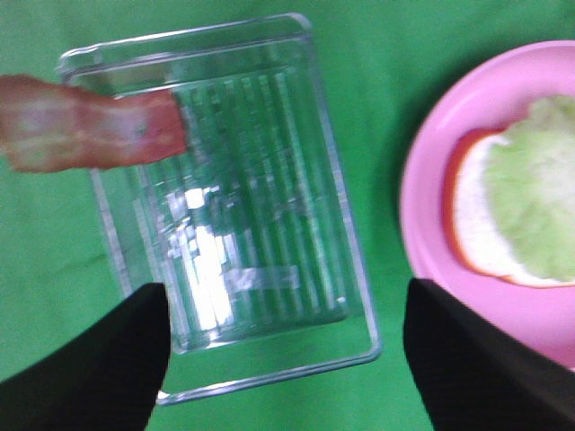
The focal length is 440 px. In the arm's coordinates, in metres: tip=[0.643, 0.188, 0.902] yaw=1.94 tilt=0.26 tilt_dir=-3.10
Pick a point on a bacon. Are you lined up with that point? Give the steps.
Bacon: pixel (57, 127)
Spot straight below the gripper: (258, 214)
Offset right in the image ≈ -0.097 m
Offset up in the image ≈ 0.051 m
Image right, in the arm's axes = (cos(yaw), sin(yaw)) = (cos(1.94), sin(1.94)) = (-0.361, 0.933)
Image up, in the arm's axes = (-sin(yaw), cos(yaw)) = (-0.933, -0.361)
Move = offset right × image right + offset up × image up = -0.097 × (-0.361, 0.933) + 0.051 × (-0.933, -0.361) = (-0.013, -0.109) m
Goal = tip + move = (0.643, 0.188) + (-0.013, -0.109) = (0.630, 0.079) m
Distance to move = √((-0.013)² + (-0.109)²) = 0.110 m
Lined up (within 0.02 m)? 0.110 ≥ 0.02, so no
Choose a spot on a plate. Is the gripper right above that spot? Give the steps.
Plate: pixel (494, 94)
Spot straight below the gripper: (258, 214)
Offset right in the image ≈ 0.151 m
Offset up in the image ≈ 0.080 m
Image right, in the arm's axes = (cos(yaw), sin(yaw)) = (cos(1.94), sin(1.94)) = (-0.361, 0.933)
Image up, in the arm's axes = (-sin(yaw), cos(yaw)) = (-0.933, -0.361)
Move = offset right × image right + offset up × image up = 0.151 × (-0.361, 0.933) + 0.080 × (-0.933, -0.361) = (-0.129, 0.112) m
Goal = tip + move = (0.643, 0.188) + (-0.129, 0.112) = (0.514, 0.300) m
Distance to move = √((-0.129)² + 0.112²) = 0.171 m
Lined up (within 0.02 m)? 0.171 ≥ 0.02, so no
